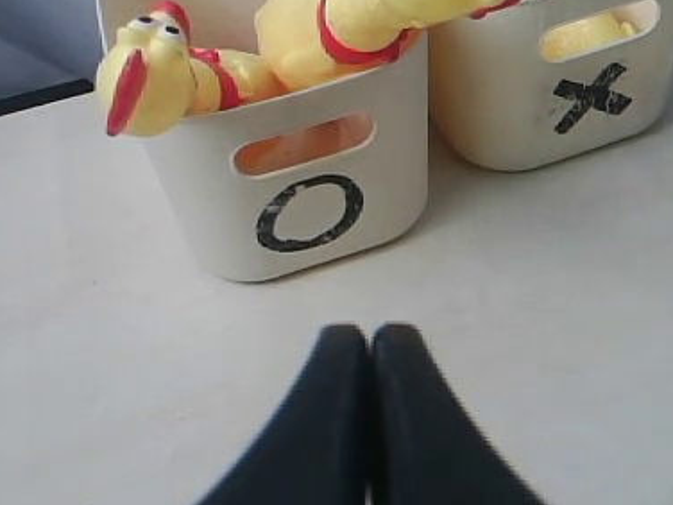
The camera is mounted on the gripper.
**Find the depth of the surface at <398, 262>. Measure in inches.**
about 21.5 in

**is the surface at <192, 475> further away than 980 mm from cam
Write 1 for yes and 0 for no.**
0

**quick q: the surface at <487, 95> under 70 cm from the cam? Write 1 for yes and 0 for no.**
1

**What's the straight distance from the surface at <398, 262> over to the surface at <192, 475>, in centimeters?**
about 17.2 cm

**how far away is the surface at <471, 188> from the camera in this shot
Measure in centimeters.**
about 58.1 cm

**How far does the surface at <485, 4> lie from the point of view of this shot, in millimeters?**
about 312 mm

